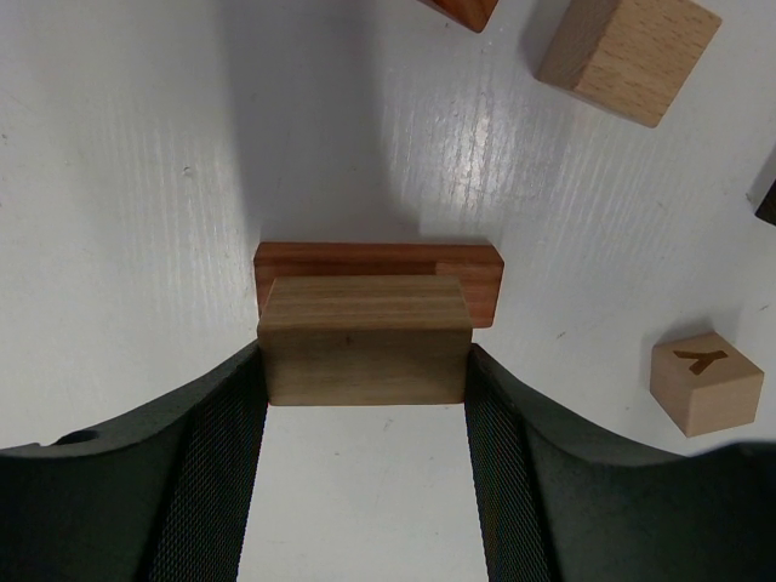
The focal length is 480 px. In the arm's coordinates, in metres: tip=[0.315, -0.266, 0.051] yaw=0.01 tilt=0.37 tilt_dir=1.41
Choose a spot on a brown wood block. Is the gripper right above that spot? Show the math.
Brown wood block: at (343, 340)
Spot straight below the gripper: (367, 350)
Offset right in the picture ≈ -0.007 m
Offset up in the picture ≈ 0.014 m
Picture right, in the arm's axes = (cos(yaw), sin(yaw)) = (cos(0.01), sin(0.01)) = (1.000, 0.010)
Picture up, in the arm's axes = (-sin(yaw), cos(yaw)) = (-0.010, 1.000)
Move = offset right × picture right + offset up × picture up = -0.007 × (1.000, 0.010) + 0.014 × (-0.010, 1.000) = (-0.007, 0.014) m
Target = tip + move = (0.315, -0.266) + (-0.007, 0.014) = (0.308, -0.252) m
Length of the move = √((-0.007)² + 0.014²) = 0.016 m
Lined up (within 0.02 m)? 0.016 < 0.02, so yes
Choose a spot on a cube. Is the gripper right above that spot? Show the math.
Cube: at (623, 55)
Spot straight below the gripper: (367, 350)
Offset right in the picture ≈ 0.069 m
Offset up in the picture ≈ 0.083 m
Picture right, in the arm's axes = (cos(yaw), sin(yaw)) = (cos(0.01), sin(0.01)) = (1.000, 0.010)
Picture up, in the arm's axes = (-sin(yaw), cos(yaw)) = (-0.010, 1.000)
Move = offset right × picture right + offset up × picture up = 0.069 × (1.000, 0.010) + 0.083 × (-0.010, 1.000) = (0.068, 0.084) m
Target = tip + move = (0.315, -0.266) + (0.068, 0.084) = (0.383, -0.182) m
Length of the move = √(0.068² + 0.084²) = 0.108 m
Lined up (within 0.02 m)? 0.108 ≥ 0.02, so no
